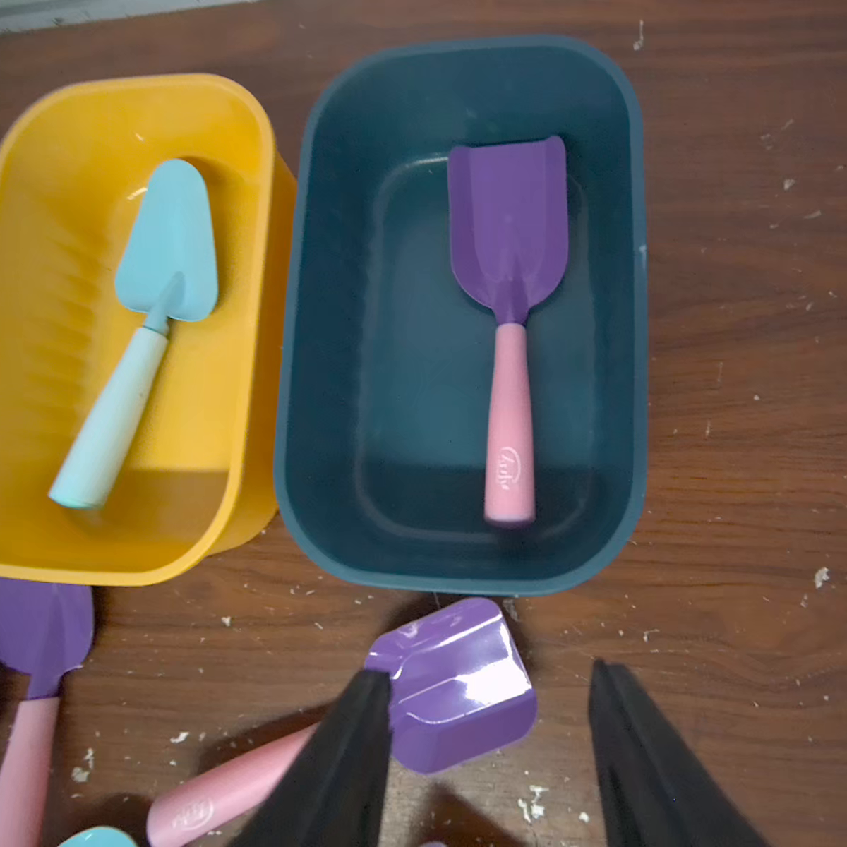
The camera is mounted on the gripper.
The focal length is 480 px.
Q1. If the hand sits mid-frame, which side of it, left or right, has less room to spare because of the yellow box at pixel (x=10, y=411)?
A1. Left

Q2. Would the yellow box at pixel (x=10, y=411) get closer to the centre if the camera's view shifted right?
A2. No

